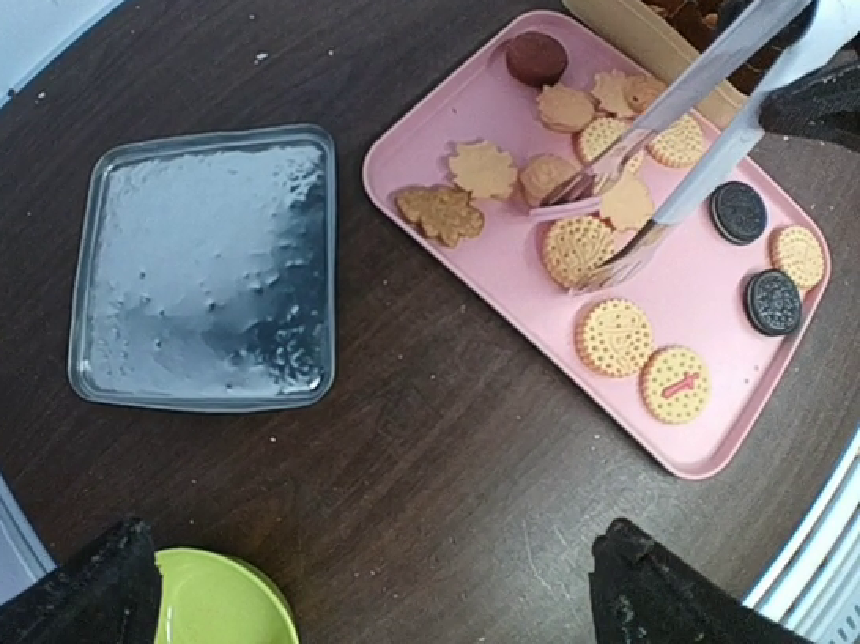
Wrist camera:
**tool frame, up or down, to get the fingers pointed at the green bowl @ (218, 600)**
The gripper should go down.

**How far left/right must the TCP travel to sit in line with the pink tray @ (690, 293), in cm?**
Estimate: 20.6 centimetres to the right.

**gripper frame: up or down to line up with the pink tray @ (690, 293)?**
Move down.

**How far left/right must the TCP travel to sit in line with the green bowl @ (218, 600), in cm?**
Estimate: 9.3 centimetres to the left.

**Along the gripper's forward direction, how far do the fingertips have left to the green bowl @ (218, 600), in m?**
Approx. 0.104 metres.

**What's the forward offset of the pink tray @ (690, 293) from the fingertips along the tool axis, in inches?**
The pink tray @ (690, 293): 8.4 inches.

